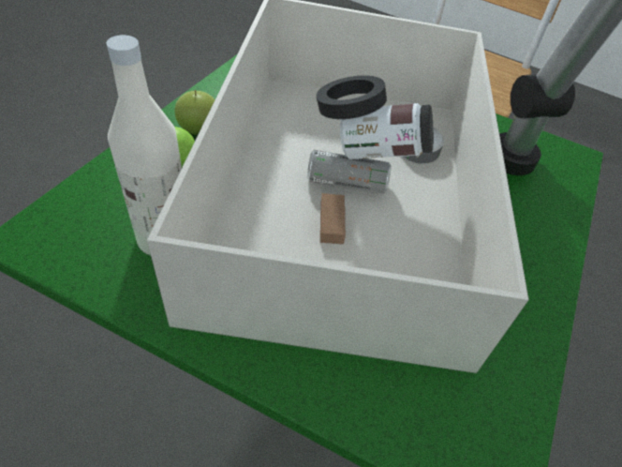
Q: Estimate the camera's range to the box seen at <333, 218>.
A: Approximately 763 mm.
Q: Estimate the depth separation of the jar seen at <389, 132> relative to the bottle seen at <140, 141>.
A: Approximately 161 mm.
Q: I'd like the distance from the camera to the spot at <551, 129>.
A: Approximately 2381 mm.
Q: Let me know the depth of the spot at <191, 199>.
A: Approximately 633 mm.
Q: Give the depth of the spot at <474, 49> relative to the camera.
A: Approximately 906 mm.
Q: what's the real distance the spot at <191, 199> to the jar seen at <389, 132>
A: Approximately 305 mm.
